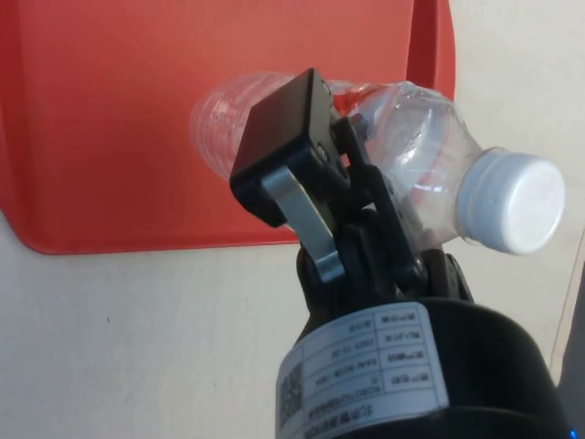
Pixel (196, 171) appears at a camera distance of 19.0 in.
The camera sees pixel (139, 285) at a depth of 19.7 in.
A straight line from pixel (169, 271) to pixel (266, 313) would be 4.2 in long.
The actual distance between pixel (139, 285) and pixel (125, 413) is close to 5.2 in.
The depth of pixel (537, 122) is 22.5 in.
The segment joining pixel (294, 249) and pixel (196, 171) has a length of 4.8 in.
